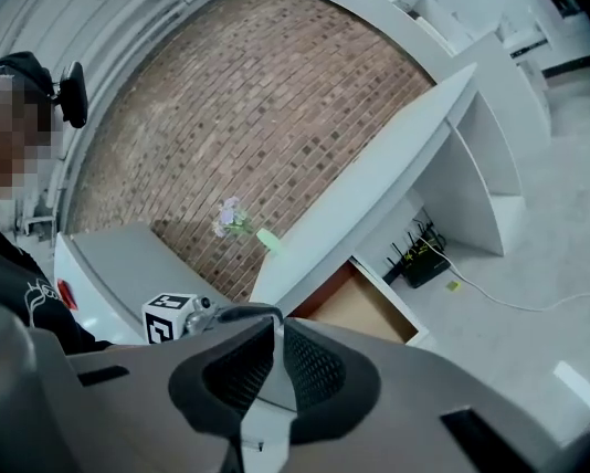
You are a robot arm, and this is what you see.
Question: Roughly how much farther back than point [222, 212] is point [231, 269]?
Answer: Point [231, 269] is more remote from the camera than point [222, 212] by 15.3 in.

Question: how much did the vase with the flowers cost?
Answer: can't tell from the photo

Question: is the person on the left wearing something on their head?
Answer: yes, they have dark headgear on.

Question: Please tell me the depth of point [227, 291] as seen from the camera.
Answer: Point [227, 291] lies at roughly 43.0 in from the camera.

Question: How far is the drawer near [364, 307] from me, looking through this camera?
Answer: The drawer near [364, 307] appears at a camera distance of 19.6 in.

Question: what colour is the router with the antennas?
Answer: the router is black.

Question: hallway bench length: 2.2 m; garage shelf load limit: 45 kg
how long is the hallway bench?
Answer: the hallway bench is 2.2 m long.

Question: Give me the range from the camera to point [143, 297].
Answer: Looking through the camera, point [143, 297] is about 21.3 in away.

